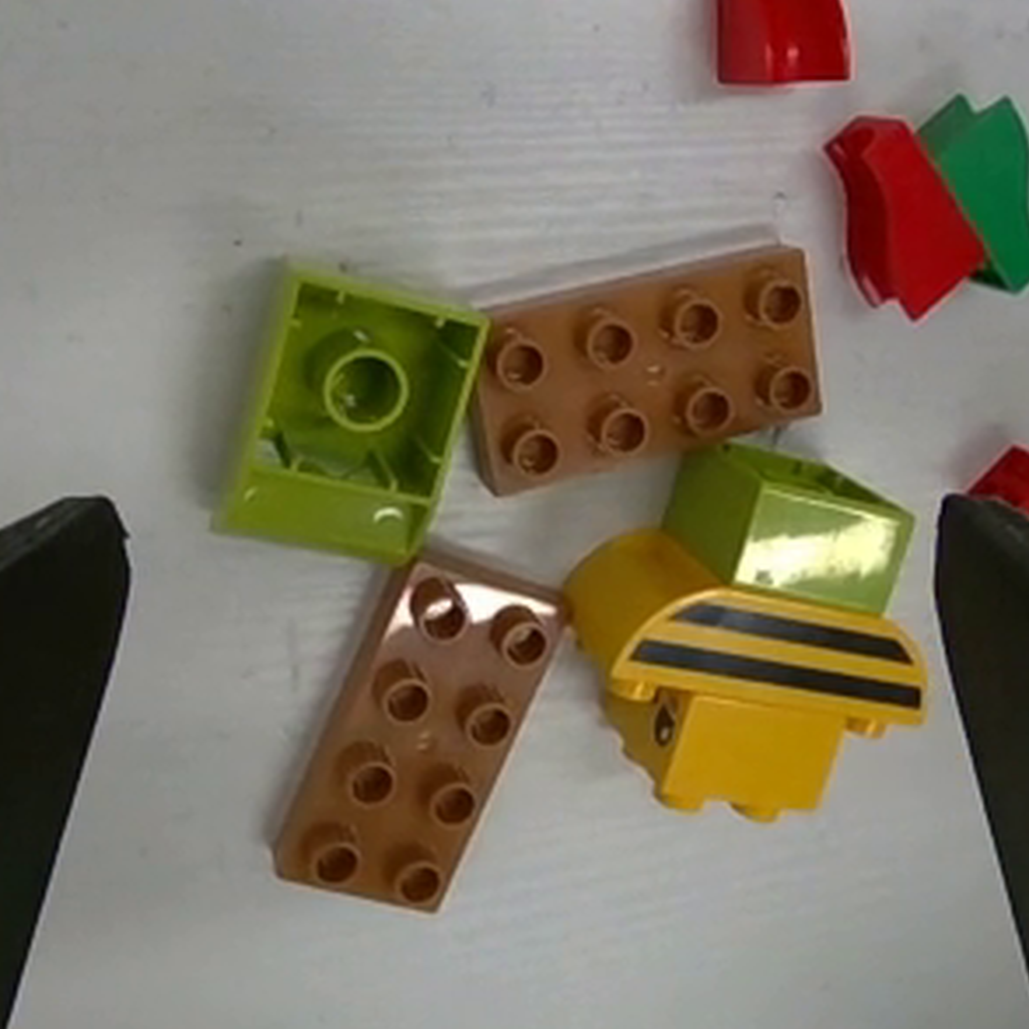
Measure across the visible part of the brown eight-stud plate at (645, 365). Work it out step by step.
Real size ≈ 3.2 cm
Opposite edges: (622, 278), (661, 452)
Apparent size = √((661 - 622)² + (452 - 278)²) = 178 px
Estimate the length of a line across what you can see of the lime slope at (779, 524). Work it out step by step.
Real size ≈ 4.3 cm
Opposite edges: (671, 494), (900, 559)
Apparent size = √((900 - 671)² + (559 - 494)²) = 238 px
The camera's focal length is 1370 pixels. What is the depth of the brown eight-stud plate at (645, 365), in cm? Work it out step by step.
Depth = focal length × real size / apparent size = 1370 × 3.2 / 178 = 24.6 cm
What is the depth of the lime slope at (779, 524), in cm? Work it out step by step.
Depth = focal length × real size / apparent size = 1370 × 4.3 / 238 = 24.8 cm
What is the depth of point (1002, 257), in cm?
25.1
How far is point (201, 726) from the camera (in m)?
0.24
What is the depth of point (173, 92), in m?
0.21
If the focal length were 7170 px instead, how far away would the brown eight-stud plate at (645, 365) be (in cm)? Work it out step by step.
Depth = focal length × real size / apparent size = 7170 × 3.2 / 178 = 128.9 cm
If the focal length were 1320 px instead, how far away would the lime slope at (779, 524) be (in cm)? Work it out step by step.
Depth = focal length × real size / apparent size = 1320 × 4.3 / 238 = 23.8 cm
